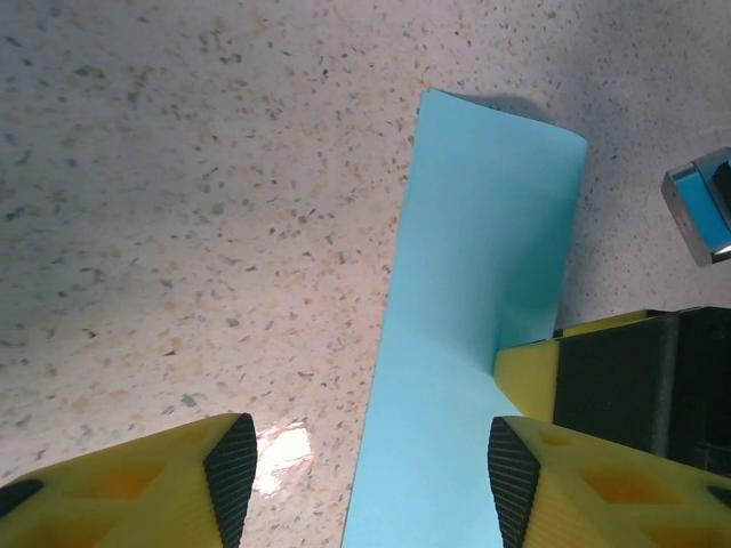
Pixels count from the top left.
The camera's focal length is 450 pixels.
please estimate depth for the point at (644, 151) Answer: 310 millimetres.
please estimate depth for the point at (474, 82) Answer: 196 millimetres.
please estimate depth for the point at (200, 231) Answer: 131 millimetres.
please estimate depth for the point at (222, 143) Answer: 132 millimetres.
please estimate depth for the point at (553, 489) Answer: 64 millimetres.
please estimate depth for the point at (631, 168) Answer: 299 millimetres.
